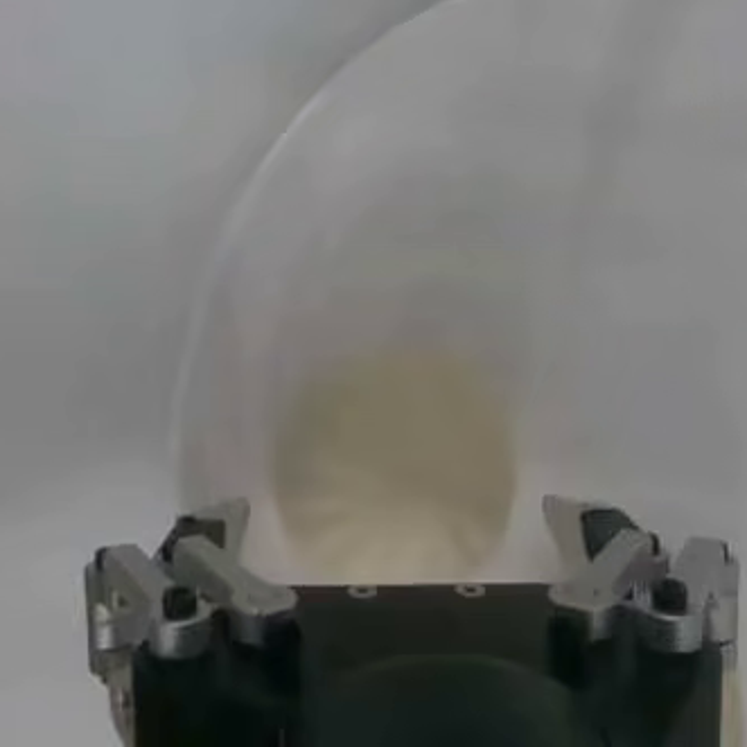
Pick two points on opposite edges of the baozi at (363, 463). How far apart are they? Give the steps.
Physical size ≈ 8.2 cm
Endpoints: (274, 463), (515, 463)
Size in the image = 515 - 274 = 241 px
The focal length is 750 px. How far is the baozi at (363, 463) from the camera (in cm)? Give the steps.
Depth = focal length · physical size / size in the image = 750 · 8.2 / 241 = 25.5 cm
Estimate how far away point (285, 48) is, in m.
0.240
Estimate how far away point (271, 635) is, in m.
0.146
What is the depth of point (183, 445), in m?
0.238
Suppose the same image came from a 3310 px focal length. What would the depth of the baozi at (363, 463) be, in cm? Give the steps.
Depth = focal length · physical size / size in the image = 3310 · 8.2 / 241 = 112.6 cm
